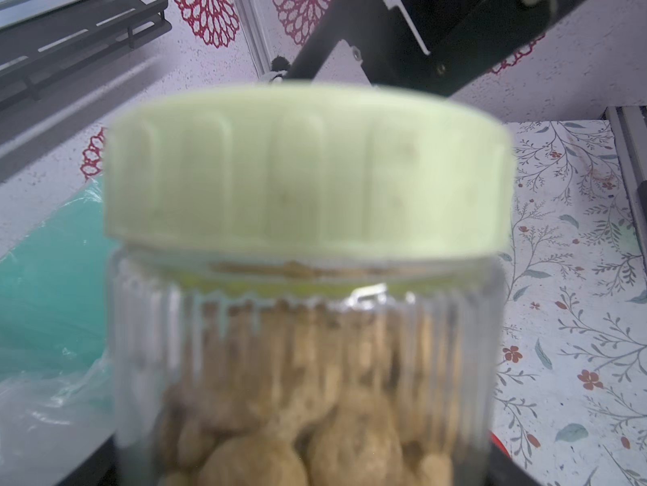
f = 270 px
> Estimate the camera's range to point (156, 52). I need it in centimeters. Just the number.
51.3
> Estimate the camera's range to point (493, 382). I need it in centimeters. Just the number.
31.1
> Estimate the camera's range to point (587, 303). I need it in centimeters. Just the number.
34.9
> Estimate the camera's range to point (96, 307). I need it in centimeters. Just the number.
24.5
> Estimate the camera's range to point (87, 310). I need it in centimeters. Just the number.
23.9
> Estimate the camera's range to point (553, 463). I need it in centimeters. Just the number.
26.5
